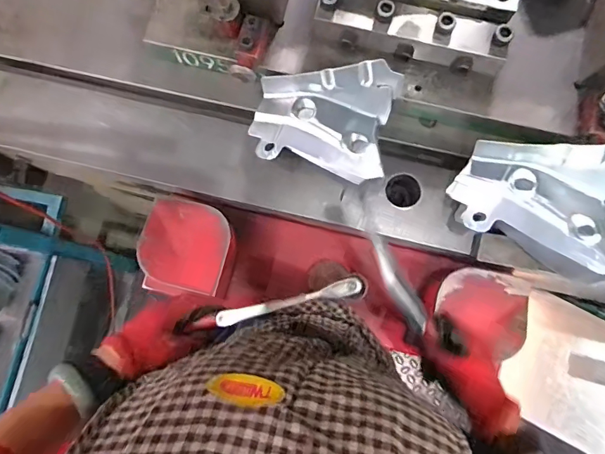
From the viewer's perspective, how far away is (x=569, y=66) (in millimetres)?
564

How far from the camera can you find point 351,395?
268 mm

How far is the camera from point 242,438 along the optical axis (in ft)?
0.760

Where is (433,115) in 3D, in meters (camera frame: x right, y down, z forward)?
(0.189, -0.162, 0.591)

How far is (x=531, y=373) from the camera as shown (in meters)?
0.818

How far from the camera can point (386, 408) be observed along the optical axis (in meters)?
0.262

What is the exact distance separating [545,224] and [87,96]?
2.179 ft

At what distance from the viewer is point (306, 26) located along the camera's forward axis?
0.589 m

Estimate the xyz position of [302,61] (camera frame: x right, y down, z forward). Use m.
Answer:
(0.000, -0.242, 0.597)

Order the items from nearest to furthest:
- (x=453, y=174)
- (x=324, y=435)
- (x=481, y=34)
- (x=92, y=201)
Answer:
1. (x=324, y=435)
2. (x=481, y=34)
3. (x=453, y=174)
4. (x=92, y=201)

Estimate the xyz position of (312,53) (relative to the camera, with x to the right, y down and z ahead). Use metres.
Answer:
(0.015, -0.250, 0.591)

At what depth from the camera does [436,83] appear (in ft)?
1.839

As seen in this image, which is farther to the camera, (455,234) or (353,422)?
(455,234)

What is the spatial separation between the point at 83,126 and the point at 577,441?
100.0cm

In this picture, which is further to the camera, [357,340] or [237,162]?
[237,162]

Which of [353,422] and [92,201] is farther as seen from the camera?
[92,201]

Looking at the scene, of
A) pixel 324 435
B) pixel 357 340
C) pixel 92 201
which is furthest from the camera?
pixel 92 201

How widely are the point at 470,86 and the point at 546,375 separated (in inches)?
23.25

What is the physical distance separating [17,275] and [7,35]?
1.581ft

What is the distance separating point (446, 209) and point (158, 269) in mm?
411

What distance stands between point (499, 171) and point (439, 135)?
11.3 cm

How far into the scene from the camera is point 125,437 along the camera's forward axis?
234 millimetres

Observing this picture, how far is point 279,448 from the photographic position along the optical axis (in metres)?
0.234
